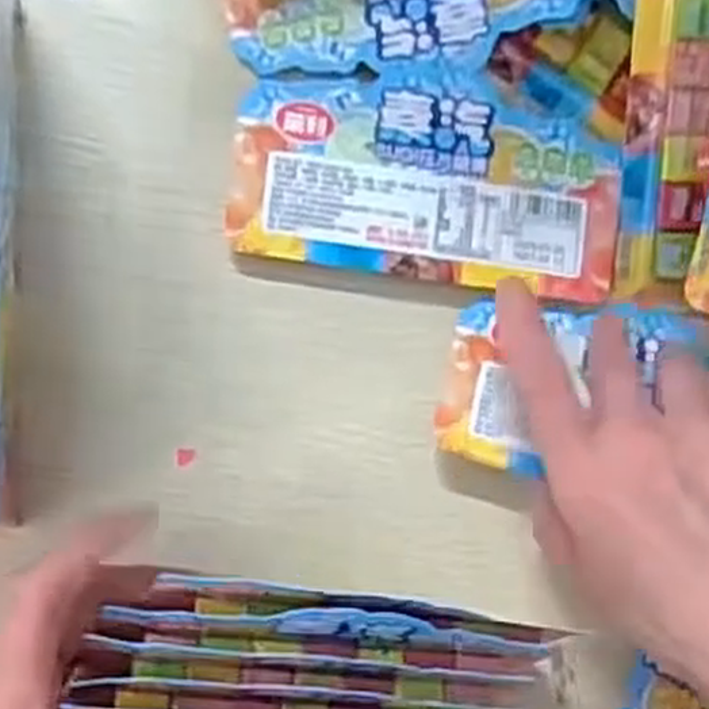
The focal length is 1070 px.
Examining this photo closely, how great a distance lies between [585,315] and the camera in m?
0.42

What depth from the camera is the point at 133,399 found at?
1.291 ft

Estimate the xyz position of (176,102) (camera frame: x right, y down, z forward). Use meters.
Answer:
(-0.066, -0.091, 0.412)

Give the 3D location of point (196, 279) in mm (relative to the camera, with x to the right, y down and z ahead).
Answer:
(-58, -26, 401)

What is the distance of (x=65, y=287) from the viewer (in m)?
0.40

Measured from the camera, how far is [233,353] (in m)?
0.40

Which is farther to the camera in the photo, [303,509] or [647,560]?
[303,509]

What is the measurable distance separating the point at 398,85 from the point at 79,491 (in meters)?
0.19

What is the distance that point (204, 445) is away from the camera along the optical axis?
39.2 centimetres

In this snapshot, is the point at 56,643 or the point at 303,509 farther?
the point at 303,509

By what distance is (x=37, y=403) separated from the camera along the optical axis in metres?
0.39

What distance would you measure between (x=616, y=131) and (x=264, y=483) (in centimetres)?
19.1

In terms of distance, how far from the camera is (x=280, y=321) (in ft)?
1.31

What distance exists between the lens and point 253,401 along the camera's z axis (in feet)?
1.30

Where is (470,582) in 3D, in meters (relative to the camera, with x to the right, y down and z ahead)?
(0.043, 0.086, 0.393)

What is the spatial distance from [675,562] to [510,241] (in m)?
0.15

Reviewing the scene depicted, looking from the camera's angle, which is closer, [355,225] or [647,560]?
[647,560]

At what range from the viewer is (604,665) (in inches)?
15.53

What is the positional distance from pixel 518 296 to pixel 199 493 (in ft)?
0.44

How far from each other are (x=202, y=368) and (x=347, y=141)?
10.0 centimetres

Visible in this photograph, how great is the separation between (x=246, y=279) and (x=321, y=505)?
88mm
